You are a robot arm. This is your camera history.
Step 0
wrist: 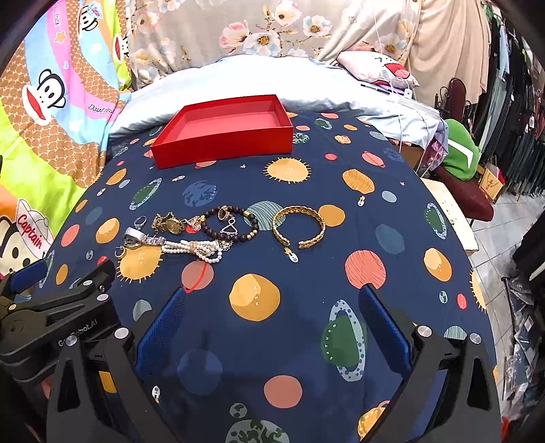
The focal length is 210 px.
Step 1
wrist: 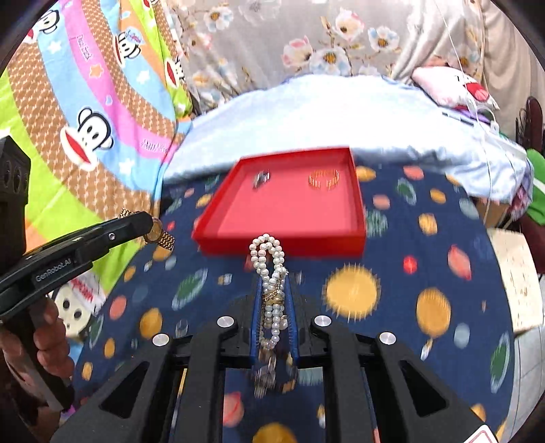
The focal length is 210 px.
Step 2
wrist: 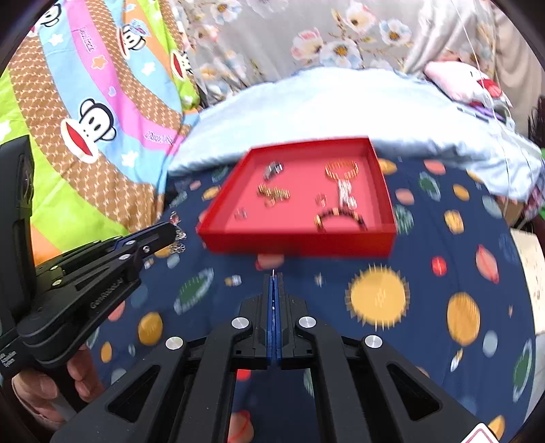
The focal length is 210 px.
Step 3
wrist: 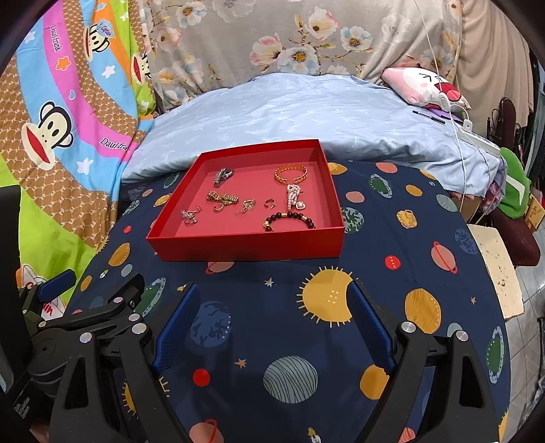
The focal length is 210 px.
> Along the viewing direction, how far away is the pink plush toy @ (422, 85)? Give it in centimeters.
57.9
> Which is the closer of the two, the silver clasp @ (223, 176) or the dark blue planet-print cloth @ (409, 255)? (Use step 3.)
dark blue planet-print cloth
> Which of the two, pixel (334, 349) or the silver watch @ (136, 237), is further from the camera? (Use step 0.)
silver watch @ (136, 237)
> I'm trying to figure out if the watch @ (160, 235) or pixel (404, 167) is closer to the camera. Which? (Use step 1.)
watch @ (160, 235)
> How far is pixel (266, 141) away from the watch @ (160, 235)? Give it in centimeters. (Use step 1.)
42.0
